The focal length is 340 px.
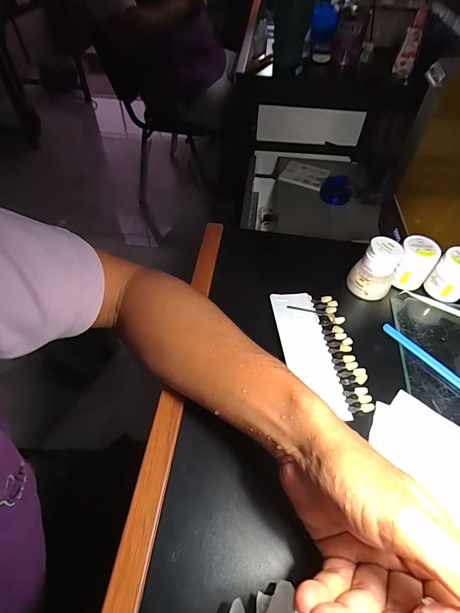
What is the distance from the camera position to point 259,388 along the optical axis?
0.247m

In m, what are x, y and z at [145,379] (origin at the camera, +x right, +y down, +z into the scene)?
(-0.272, 0.234, 1.092)

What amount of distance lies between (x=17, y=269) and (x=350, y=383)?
309 mm

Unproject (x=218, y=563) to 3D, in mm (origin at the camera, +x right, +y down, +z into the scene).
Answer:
(-8, 190, 251)

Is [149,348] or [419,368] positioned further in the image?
[419,368]

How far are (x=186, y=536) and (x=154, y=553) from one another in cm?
2.5

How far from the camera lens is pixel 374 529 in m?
0.168

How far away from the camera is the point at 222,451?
0.301m

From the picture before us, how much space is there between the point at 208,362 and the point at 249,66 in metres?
0.876

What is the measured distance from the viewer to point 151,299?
306 mm

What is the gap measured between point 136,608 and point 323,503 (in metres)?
0.150

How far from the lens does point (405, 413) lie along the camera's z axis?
32.1 cm

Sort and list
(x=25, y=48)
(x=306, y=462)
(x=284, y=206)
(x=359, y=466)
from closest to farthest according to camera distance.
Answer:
1. (x=359, y=466)
2. (x=306, y=462)
3. (x=284, y=206)
4. (x=25, y=48)

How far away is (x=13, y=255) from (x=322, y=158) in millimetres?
982

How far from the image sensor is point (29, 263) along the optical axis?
25.4 centimetres

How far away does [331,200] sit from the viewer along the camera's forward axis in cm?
86.4

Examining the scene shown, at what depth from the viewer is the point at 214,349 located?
10.74 inches

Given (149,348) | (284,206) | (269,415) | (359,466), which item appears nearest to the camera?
(359,466)

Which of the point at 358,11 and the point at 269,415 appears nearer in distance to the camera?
the point at 269,415

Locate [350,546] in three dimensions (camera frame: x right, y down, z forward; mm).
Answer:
(73, 146, 207)

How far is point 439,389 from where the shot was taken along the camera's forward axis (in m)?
0.337

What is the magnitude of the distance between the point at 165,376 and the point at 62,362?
1015 mm
